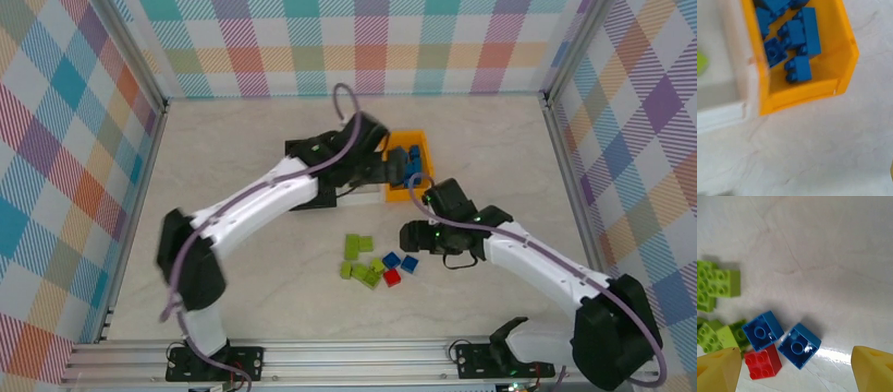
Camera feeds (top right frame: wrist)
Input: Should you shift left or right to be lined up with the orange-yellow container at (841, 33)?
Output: right
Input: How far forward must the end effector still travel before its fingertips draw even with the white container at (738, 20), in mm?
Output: approx. 161 millimeters
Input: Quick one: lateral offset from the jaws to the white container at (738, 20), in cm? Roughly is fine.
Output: left: 4 centimeters
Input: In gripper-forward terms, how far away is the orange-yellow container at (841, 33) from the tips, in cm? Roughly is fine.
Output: approx. 20 centimeters
